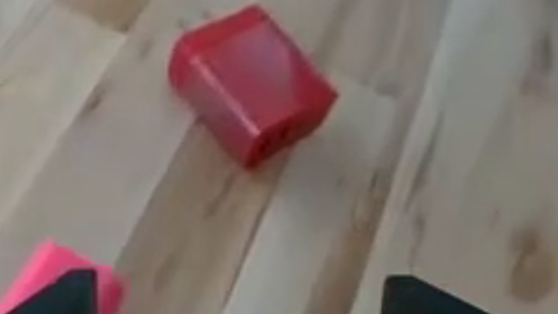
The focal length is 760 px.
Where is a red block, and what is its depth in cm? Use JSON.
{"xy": [252, 87], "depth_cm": 30.5}
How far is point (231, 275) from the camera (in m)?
0.288
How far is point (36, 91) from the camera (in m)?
0.319
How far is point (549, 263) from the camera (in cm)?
31.3
